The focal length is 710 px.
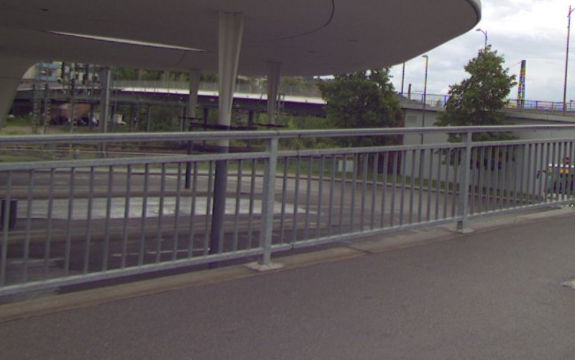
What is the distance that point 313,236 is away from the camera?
93.5ft

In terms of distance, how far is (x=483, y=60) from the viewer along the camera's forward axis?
54.2 metres

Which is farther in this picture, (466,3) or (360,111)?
(360,111)

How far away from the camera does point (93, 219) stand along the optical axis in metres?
27.7

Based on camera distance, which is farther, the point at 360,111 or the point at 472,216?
the point at 360,111

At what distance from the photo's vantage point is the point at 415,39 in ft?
75.1

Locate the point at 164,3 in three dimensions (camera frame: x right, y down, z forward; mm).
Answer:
(-2937, -4056, 16795)

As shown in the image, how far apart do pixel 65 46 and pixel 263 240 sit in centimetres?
1499

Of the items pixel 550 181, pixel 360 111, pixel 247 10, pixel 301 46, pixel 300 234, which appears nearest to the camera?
pixel 550 181

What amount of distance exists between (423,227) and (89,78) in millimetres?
40896

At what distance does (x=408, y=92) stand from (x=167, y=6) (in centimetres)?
4935

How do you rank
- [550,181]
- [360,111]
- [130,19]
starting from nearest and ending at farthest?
[550,181], [130,19], [360,111]

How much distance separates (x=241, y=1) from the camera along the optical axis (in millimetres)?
15669

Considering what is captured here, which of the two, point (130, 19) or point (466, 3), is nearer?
point (466, 3)

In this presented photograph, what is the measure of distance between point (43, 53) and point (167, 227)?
16.0 m

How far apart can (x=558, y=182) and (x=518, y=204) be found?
2.91 ft

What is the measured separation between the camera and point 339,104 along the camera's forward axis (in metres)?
58.4

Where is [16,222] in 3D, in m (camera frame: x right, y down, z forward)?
(-9.77, 1.42, 26.05)

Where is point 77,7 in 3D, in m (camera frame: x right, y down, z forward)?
(-5.53, -4.37, 18.50)

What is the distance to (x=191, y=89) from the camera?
39999 mm

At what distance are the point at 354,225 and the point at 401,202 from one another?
85.1 feet

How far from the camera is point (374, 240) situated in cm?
2852

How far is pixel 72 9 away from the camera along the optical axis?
750 inches
